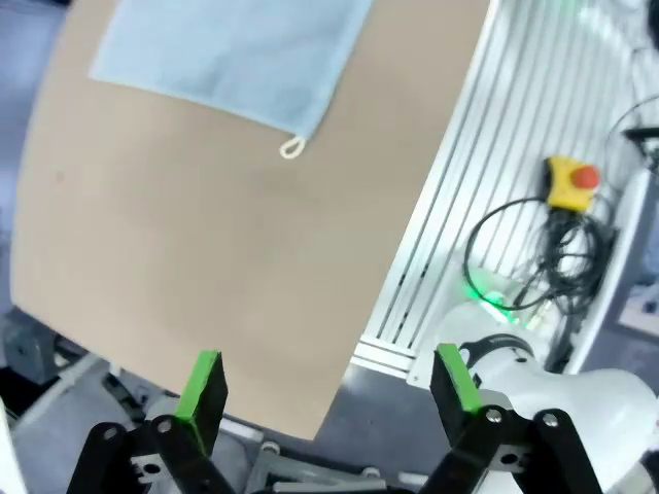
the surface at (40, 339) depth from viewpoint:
110.8 cm
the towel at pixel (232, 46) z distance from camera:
40.6 cm
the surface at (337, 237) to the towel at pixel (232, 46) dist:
27.6 cm
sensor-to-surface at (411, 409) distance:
152.6 cm
